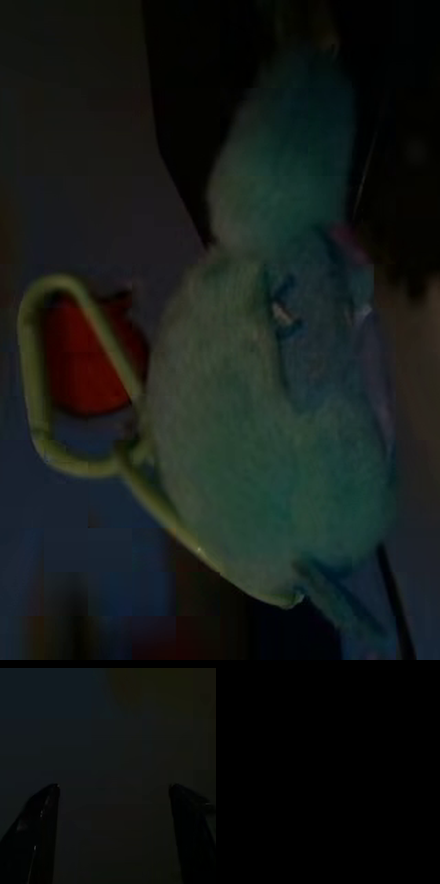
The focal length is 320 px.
In the depth comparison of the spot at pixel (x=54, y=790) and the spot at pixel (x=21, y=818), the closer one is the spot at pixel (x=21, y=818).
Judging by eye, the spot at pixel (x=214, y=836) is 8 cm from the camera.
The spot at pixel (x=214, y=839) and the spot at pixel (x=21, y=818) are 5 cm apart.
The image puts the spot at pixel (x=214, y=839) at a depth of 8 cm.
Seen from the camera, the spot at pixel (x=41, y=856) lies at a depth of 9 cm.
Between the spot at pixel (x=214, y=836) and the spot at pixel (x=41, y=856), the distance is 4 cm.
